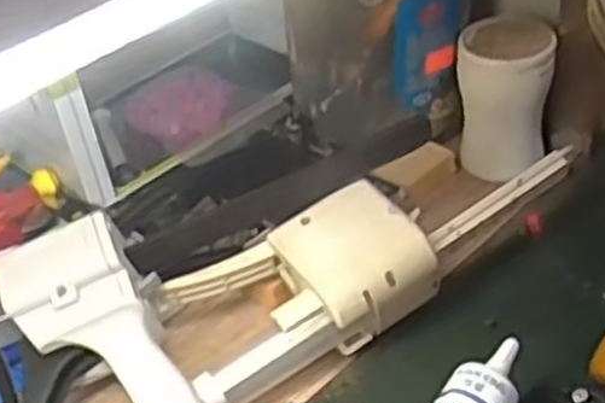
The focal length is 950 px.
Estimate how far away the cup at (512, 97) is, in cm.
55.3
